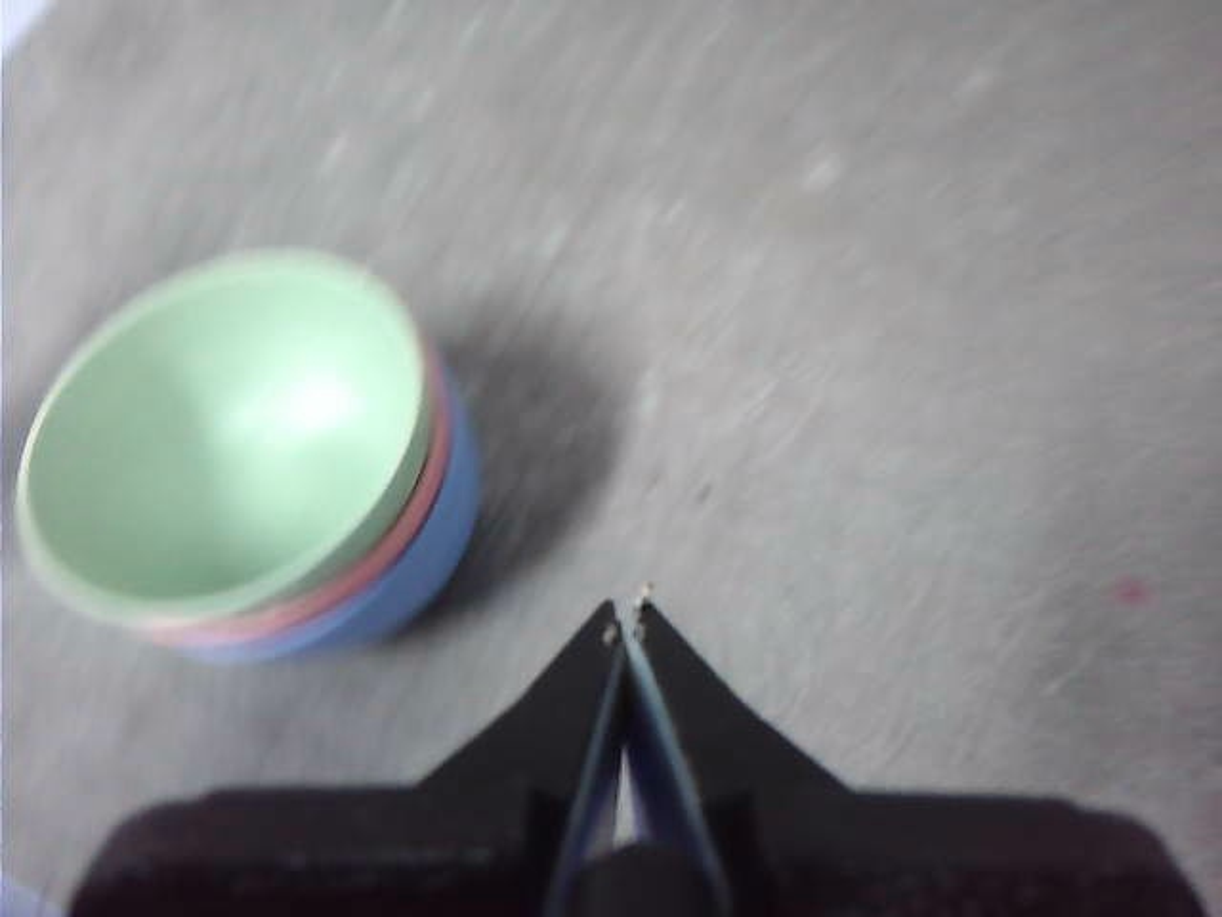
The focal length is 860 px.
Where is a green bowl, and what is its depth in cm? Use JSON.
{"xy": [226, 444], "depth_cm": 37.9}
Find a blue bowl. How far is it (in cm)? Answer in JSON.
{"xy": [396, 597], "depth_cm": 31.6}
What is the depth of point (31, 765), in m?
0.396
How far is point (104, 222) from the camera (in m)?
0.581
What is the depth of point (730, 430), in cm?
37.6
